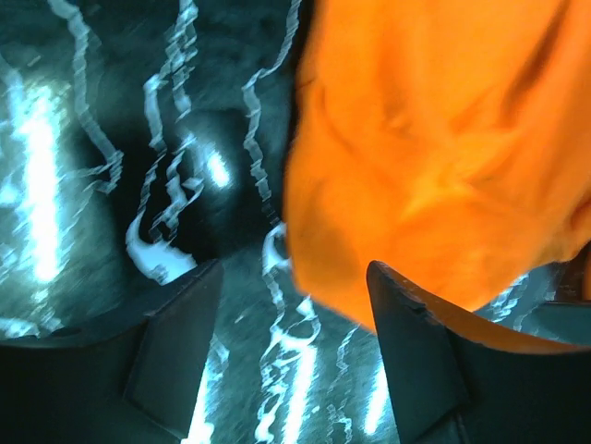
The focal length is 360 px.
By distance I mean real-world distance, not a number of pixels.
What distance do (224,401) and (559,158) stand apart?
8.54 inches

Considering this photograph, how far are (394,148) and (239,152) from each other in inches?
2.54

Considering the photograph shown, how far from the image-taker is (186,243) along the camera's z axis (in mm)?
144

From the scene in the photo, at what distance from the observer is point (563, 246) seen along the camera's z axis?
219 mm

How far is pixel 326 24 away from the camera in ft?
0.416

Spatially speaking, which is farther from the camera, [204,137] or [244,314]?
[244,314]

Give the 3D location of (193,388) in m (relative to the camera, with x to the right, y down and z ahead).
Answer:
(-0.035, 0.054, 0.119)

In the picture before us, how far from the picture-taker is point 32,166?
0.115 metres

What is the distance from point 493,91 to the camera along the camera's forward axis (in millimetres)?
166

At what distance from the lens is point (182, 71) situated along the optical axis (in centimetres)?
12.2

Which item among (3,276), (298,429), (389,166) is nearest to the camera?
(3,276)

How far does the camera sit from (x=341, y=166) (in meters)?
0.149

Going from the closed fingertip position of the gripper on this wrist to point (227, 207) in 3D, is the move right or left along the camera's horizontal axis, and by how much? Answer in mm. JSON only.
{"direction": "left", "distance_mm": 26}

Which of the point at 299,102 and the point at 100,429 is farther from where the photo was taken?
the point at 299,102

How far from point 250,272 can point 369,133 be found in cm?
7.8

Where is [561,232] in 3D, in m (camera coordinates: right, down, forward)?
(0.158, 0.004, 0.212)

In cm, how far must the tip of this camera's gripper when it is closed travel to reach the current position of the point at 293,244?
1.4

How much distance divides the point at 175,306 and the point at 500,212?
0.169 m

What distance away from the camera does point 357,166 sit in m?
0.151

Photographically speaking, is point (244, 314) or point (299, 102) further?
point (244, 314)

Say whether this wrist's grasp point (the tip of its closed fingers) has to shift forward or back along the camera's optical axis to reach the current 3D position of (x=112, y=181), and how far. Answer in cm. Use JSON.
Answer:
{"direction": "back", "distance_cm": 2.3}

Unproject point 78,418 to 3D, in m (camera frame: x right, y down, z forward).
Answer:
(-0.037, 0.033, 0.060)

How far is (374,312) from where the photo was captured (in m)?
0.144

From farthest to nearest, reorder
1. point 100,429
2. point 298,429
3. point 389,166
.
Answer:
point 298,429
point 389,166
point 100,429

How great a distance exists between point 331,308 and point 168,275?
0.084 meters

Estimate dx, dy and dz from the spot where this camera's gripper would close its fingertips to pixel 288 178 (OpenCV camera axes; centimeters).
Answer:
(-0.2, -3.8, 0.0)

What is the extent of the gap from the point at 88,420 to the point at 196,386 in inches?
2.52
